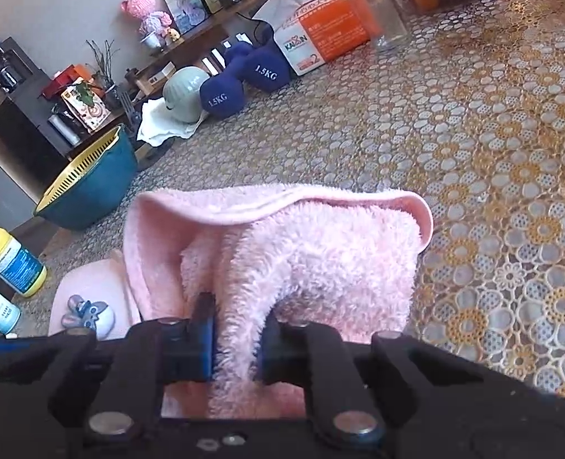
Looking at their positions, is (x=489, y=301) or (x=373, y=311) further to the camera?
(x=489, y=301)

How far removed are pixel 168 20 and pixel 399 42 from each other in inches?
73.30

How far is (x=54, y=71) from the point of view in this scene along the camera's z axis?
7.476 ft

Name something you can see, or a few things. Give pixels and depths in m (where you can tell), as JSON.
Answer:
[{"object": "container", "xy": [88, 301]}, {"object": "towel", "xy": [299, 251], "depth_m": 0.124}]

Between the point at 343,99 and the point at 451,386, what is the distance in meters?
0.376

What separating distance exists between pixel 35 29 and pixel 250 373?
9.202ft

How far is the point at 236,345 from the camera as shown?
0.102 m

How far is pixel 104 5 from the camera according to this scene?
192.5 cm

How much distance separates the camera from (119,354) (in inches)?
2.87

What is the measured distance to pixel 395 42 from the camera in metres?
0.417

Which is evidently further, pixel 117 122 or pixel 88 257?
pixel 117 122

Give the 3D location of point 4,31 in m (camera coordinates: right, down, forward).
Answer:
(-1.829, -1.320, 2.075)

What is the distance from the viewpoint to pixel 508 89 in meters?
0.269

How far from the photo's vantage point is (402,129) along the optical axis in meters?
0.314

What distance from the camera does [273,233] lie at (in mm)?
126

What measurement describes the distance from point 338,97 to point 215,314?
355mm

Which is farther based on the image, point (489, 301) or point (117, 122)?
point (117, 122)

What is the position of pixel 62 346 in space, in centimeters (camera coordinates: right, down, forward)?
(-4.5, 2.5, 7.5)
